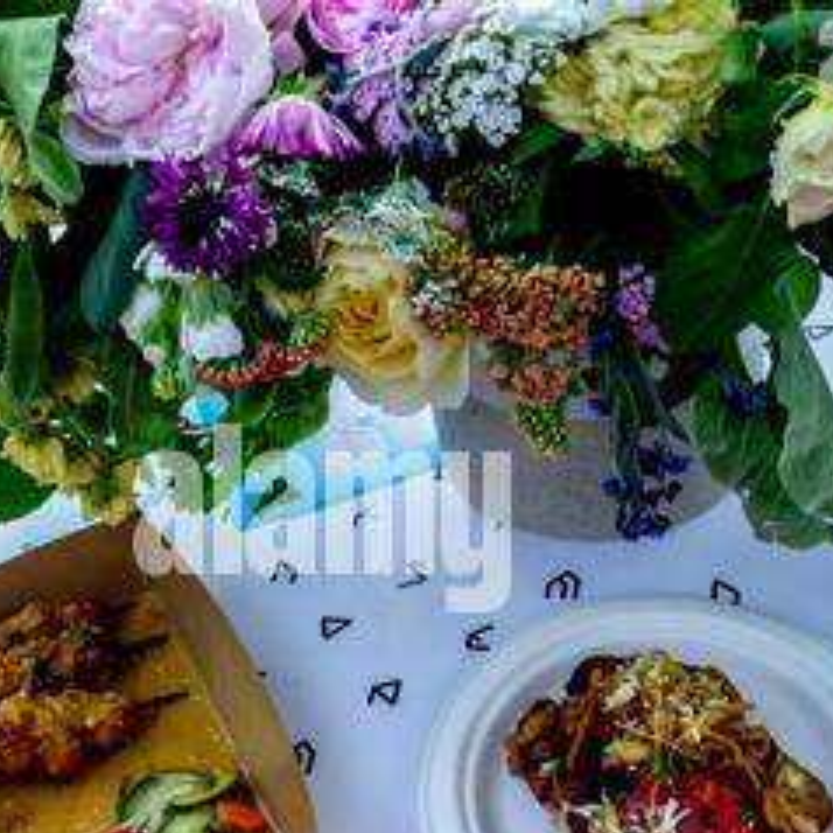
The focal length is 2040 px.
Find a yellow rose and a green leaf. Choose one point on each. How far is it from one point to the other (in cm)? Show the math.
Yellow rose: at (386, 330), depth ≈ 68.4 cm
Green leaf: at (820, 442), depth ≈ 71.6 cm
Offset in the image plane ≈ 15.8 cm
Depth offset = 71.6 - 68.4 = 3.2 cm
Straight-line distance = √(offset in the image plane² + depth offset²) = √(15.8² + 3.2²) = 16.1 cm
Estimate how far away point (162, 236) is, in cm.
66.3
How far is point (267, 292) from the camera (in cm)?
68.8
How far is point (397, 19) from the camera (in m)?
0.67
